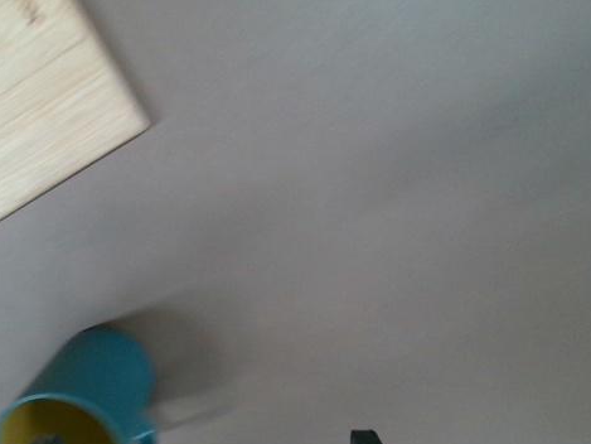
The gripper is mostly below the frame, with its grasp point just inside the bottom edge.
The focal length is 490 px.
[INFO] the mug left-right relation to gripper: Left
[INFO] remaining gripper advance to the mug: 12 cm
